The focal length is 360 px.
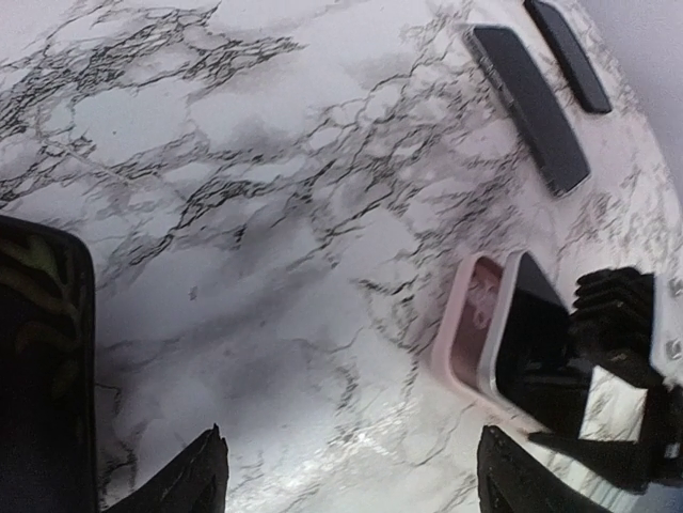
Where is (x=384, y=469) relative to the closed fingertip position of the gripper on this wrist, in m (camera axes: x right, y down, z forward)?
(0.017, 0.047, 0.063)

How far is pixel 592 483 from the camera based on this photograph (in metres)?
0.22

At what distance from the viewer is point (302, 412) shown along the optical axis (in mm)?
146

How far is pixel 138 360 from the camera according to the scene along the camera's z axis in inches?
4.87

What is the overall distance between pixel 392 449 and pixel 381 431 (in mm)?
12

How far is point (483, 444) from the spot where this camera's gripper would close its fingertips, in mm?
38

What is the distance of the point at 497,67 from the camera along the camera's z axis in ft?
0.74

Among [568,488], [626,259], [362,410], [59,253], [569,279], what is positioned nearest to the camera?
[568,488]

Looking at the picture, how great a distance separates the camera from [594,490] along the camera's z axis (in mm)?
226

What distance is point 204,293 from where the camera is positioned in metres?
0.14

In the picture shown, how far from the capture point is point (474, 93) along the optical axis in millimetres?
224

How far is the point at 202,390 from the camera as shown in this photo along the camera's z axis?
13.2cm

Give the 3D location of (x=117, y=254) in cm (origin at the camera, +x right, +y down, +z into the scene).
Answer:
(-9.4, -0.4, 12.7)

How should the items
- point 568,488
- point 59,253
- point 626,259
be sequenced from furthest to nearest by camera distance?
point 626,259 > point 59,253 > point 568,488

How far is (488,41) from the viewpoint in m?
0.23

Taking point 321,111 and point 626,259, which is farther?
point 626,259

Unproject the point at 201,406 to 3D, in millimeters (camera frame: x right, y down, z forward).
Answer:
(-60, 58, 130)

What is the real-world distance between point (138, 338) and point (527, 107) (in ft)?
0.93

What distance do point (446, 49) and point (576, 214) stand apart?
164mm

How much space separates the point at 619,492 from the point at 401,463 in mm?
298

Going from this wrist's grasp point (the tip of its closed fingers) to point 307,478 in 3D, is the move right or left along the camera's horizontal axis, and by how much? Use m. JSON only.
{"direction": "left", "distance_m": 0.019}

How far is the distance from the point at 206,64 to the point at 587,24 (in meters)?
0.57

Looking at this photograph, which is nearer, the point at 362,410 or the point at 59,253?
the point at 59,253

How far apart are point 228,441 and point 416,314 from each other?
4.18 inches

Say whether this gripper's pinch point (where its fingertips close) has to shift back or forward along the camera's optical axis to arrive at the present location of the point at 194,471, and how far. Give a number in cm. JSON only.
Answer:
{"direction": "back", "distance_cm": 2.2}

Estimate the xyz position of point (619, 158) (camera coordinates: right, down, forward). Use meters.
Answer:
(0.306, -0.118, 0.315)

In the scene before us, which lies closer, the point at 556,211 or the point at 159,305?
the point at 159,305
